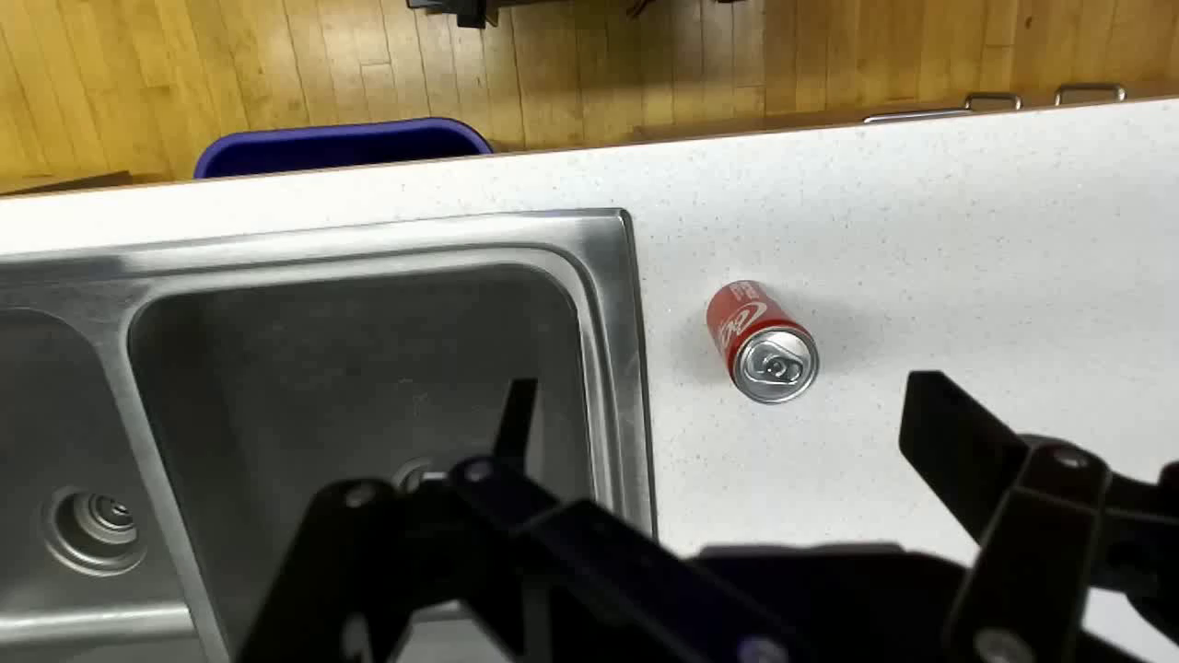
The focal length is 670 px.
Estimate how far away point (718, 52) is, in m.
1.276
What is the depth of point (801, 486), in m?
0.569
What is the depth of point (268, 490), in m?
0.710
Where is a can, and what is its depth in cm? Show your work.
Position in the image: (763, 342)
Opposite edges: (728, 373), (788, 314)
Apparent size = √((788 - 728)² + (373 - 314)²) = 84 px
Physical size ≈ 5.2 cm
Distance from the camera = focal length · physical size / apparent size = 670 · 5.2 / 84 = 41.5 cm
